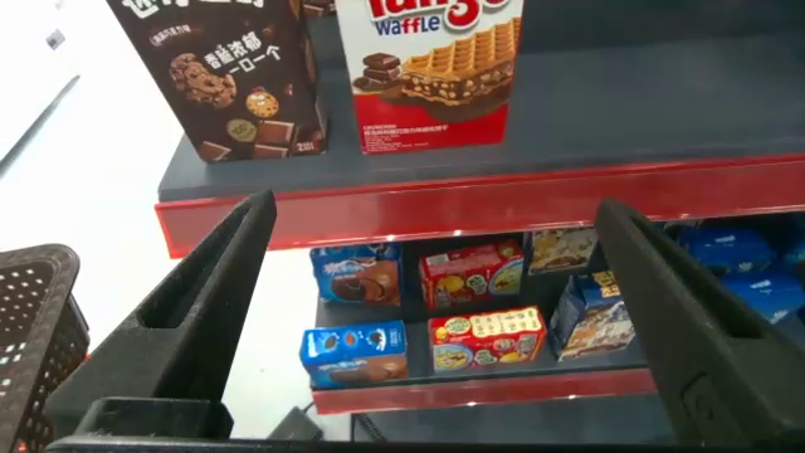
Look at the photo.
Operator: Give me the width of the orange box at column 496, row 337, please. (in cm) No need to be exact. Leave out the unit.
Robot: 7
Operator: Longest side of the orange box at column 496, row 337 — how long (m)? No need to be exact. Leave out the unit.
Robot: 0.15
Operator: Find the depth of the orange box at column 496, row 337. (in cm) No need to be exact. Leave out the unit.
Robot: 53
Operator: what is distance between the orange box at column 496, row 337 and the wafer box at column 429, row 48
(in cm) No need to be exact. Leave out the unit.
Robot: 40
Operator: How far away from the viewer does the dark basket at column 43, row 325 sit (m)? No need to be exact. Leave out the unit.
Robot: 0.29
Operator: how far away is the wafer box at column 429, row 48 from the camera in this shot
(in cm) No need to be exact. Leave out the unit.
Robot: 22
